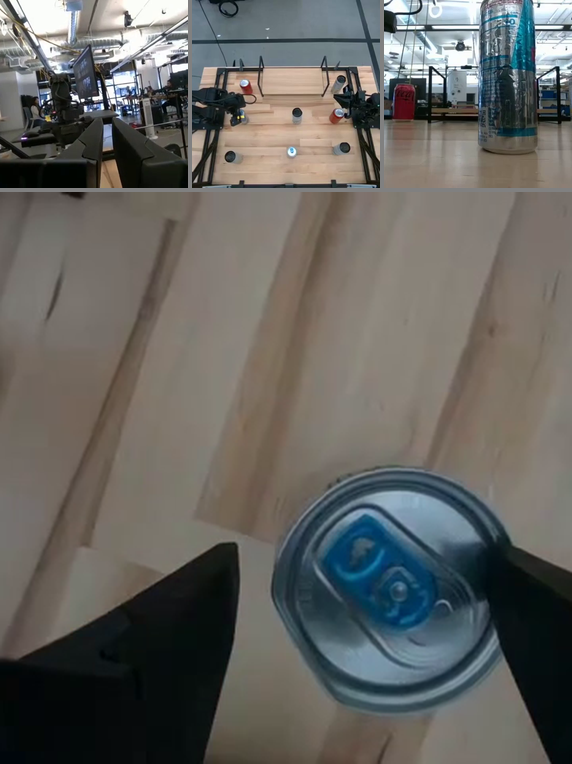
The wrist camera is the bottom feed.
Of the spot at pixel (496,553) and the spot at pixel (515,443), the one with the larger depth is the spot at pixel (515,443).
Out of the spot at pixel (544,597) and the slim blue-and-silver can at (391,588), closest to the camera is the spot at pixel (544,597).
Relative to the spot at pixel (509,596), the spot at pixel (522,531) is further back by 14.1 cm.
The spot at pixel (363,692) lies at roughly 11.5 cm from the camera.
The camera is separated from the spot at pixel (498,232) by 22.6 cm.
The spot at pixel (509,596) and the slim blue-and-silver can at (391,588) are 2.6 cm apart.
The distance from the spot at pixel (498,232) to the spot at pixel (363,692) is 21.0 cm.
